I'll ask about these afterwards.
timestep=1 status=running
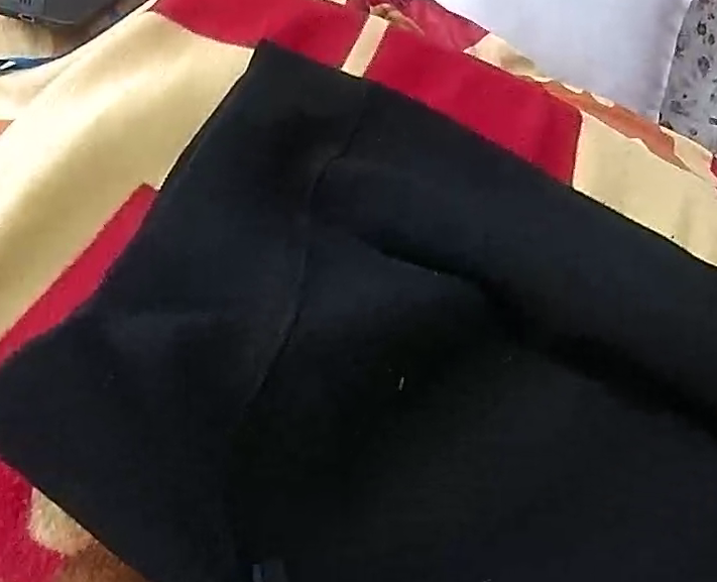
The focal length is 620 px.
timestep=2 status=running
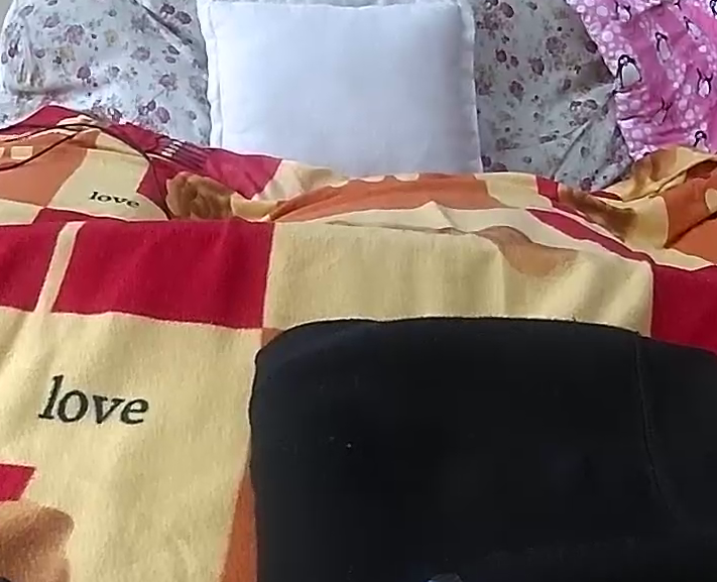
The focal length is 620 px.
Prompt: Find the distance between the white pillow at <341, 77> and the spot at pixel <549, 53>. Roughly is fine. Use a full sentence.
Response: The distance from the white pillow at <341, 77> to the spot at pixel <549, 53> is 40 cm.

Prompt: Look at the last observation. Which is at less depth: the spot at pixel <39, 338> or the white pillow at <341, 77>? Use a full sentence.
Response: Of the spot at pixel <39, 338> and the white pillow at <341, 77>, the shallower in depth is the spot at pixel <39, 338>.

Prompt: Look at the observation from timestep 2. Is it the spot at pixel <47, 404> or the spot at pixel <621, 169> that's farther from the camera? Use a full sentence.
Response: Of the two, the spot at pixel <47, 404> and the spot at pixel <621, 169>, the farther is the spot at pixel <621, 169>.

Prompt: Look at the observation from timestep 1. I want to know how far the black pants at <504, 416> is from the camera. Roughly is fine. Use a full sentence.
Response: The estimated depth of the black pants at <504, 416> from the camera is 19 cm.

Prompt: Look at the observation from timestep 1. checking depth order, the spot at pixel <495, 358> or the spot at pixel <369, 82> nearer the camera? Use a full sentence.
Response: Measured from the camera, the closer of the spot at pixel <495, 358> and the spot at pixel <369, 82> is the spot at pixel <495, 358>.

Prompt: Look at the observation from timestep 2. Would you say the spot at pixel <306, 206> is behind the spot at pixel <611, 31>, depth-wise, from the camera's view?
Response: No

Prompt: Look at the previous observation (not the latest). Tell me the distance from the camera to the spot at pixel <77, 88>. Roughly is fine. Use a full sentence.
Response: The picture puts the spot at pixel <77, 88> at a depth of 25 cm.

